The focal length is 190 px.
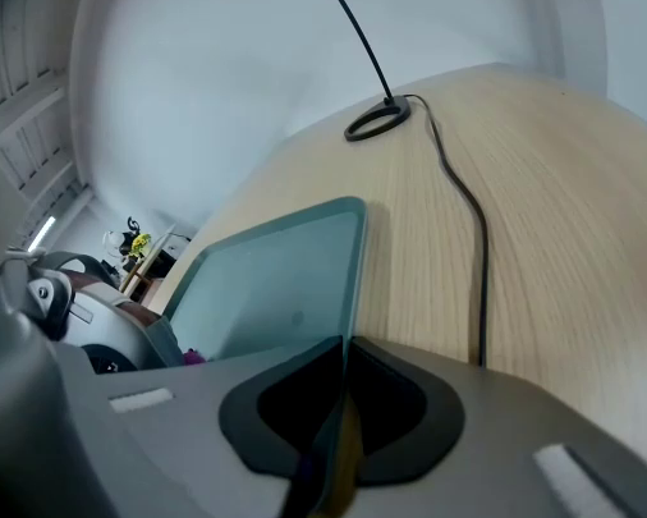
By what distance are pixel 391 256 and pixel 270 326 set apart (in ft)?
0.376

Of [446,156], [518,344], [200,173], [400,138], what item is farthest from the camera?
[200,173]

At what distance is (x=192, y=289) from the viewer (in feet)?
0.905

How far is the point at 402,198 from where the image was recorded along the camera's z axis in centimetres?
16.6

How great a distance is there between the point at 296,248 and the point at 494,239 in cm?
17.2

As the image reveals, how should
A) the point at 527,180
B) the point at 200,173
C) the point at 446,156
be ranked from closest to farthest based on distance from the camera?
the point at 527,180
the point at 446,156
the point at 200,173

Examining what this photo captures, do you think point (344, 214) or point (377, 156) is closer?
point (344, 214)

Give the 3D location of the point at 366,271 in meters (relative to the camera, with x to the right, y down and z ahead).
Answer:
(0.032, 0.010, 0.143)

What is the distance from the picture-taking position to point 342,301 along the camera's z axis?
5.51 inches

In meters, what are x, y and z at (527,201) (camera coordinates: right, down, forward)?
(0.145, -0.040, 0.089)

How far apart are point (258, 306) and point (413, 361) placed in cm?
14.2

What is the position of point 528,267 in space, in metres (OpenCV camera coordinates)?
(0.113, 0.007, 0.072)

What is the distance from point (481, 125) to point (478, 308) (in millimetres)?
241

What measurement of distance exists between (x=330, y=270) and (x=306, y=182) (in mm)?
196

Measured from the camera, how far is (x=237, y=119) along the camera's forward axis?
822mm

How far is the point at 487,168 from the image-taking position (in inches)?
4.97

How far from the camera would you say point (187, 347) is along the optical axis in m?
0.201

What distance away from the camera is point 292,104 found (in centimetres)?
70.7

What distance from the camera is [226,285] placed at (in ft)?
0.749

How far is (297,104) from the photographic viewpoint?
0.702 metres

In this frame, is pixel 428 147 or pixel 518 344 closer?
pixel 518 344

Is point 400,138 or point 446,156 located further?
point 400,138

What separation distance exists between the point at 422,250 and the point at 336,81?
82.0 cm
